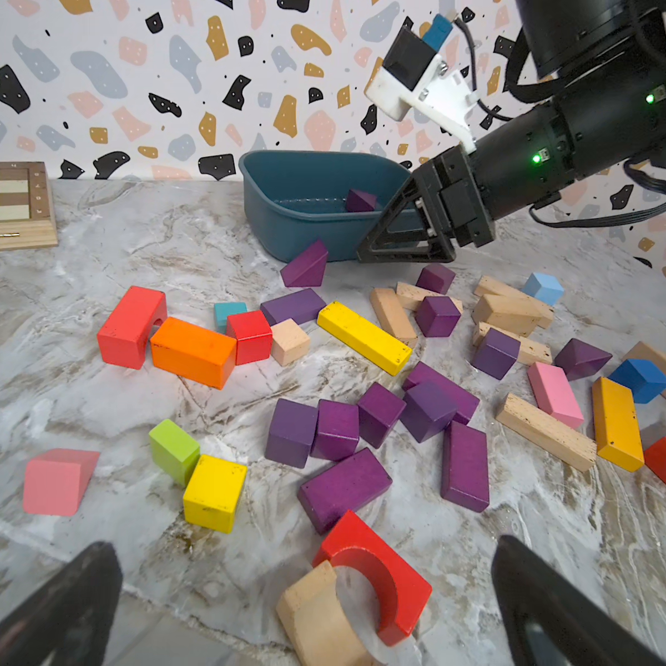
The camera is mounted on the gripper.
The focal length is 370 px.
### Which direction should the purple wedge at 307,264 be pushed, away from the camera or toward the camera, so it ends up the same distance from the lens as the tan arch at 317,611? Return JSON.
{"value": "toward the camera"}

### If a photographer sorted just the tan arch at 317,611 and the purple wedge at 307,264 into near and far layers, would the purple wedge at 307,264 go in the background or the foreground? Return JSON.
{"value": "the background"}

